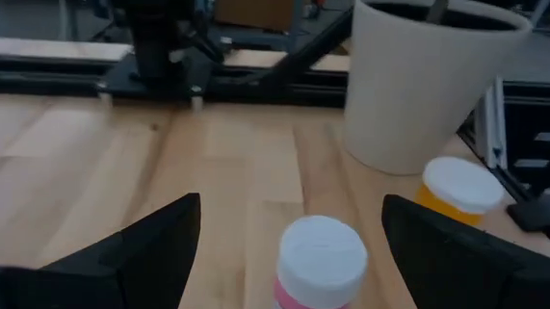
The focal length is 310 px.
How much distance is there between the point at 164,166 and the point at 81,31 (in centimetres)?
327.7

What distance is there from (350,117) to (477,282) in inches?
9.90

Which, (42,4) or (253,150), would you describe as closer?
(253,150)

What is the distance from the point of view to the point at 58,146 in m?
0.303

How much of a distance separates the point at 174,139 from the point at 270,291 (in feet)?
0.636

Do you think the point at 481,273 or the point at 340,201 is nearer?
the point at 481,273

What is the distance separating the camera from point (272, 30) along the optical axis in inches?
84.85

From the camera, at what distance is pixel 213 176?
11.22 inches

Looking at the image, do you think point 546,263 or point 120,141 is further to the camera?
point 120,141

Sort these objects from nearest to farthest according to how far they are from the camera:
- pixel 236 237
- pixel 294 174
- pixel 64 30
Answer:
1. pixel 236 237
2. pixel 294 174
3. pixel 64 30

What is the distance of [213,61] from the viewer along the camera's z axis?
43.4 centimetres

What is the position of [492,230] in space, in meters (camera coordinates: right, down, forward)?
(0.180, 0.063, 0.258)

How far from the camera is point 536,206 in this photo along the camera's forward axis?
272mm

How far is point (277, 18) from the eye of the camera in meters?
2.117

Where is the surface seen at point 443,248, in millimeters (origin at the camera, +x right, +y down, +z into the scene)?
(42, 23, 77)

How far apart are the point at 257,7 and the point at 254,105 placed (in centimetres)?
189.5

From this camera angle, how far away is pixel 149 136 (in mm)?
328

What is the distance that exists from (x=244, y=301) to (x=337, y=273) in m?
0.089

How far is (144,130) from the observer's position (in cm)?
33.6

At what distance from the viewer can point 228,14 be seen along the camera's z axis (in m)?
2.061

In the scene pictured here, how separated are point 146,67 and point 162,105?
47 millimetres

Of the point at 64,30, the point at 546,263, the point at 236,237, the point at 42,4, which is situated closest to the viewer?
the point at 546,263

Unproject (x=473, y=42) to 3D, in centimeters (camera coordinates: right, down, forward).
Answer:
(13.6, -7.6, 21.5)
